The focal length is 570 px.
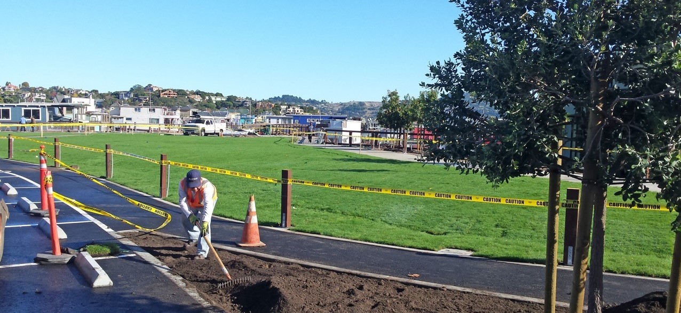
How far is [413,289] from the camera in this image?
714 cm

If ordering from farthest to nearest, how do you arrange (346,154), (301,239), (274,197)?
(346,154), (274,197), (301,239)

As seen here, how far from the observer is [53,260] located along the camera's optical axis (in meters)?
8.34

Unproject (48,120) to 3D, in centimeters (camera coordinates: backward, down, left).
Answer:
(-7025, -443, 3613)

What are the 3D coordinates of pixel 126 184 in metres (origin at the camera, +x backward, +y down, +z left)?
(-18.50, 0.91, 6.97)

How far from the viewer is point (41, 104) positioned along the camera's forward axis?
70.4m

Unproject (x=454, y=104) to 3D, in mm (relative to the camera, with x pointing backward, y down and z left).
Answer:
(-4758, -439, -960)

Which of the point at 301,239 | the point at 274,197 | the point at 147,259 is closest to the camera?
the point at 147,259

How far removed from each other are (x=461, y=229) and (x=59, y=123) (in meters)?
52.9

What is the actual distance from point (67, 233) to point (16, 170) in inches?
527

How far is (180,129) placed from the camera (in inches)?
2680

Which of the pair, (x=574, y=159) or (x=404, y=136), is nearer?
(x=574, y=159)

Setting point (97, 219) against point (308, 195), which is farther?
point (308, 195)

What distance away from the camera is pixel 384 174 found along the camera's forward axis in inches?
795

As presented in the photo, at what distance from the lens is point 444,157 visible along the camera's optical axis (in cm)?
484

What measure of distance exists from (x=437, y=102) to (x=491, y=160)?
0.86 metres

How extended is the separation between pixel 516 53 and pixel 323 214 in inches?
363

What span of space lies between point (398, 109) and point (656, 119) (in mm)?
32991

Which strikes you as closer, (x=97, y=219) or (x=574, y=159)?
(x=574, y=159)

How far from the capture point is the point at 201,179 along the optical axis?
883 cm

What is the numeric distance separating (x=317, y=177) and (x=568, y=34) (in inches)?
619

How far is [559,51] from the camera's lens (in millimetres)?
4035

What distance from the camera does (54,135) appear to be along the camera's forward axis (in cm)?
4709
